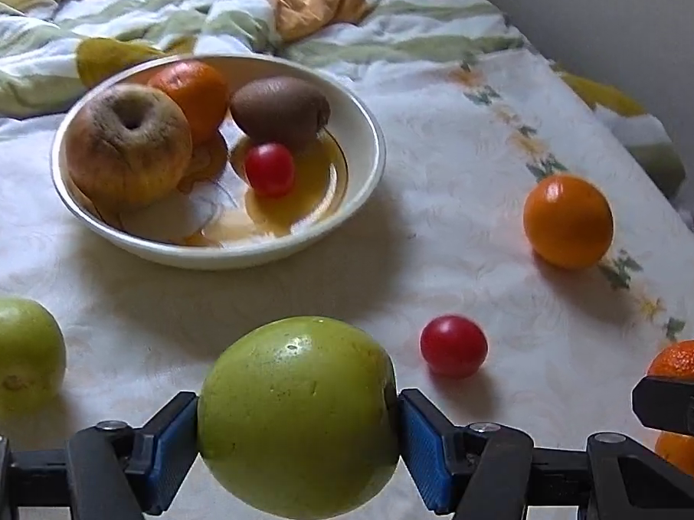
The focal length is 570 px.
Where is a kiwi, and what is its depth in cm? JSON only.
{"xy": [276, 110], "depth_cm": 33.2}
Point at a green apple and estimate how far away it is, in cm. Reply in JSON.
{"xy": [297, 435], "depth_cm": 11.9}
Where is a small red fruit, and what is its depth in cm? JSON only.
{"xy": [450, 341], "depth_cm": 25.5}
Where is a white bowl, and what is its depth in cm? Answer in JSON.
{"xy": [352, 127], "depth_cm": 35.0}
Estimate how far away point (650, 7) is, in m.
0.750
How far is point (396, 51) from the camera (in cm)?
83.3
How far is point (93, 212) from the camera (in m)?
0.277
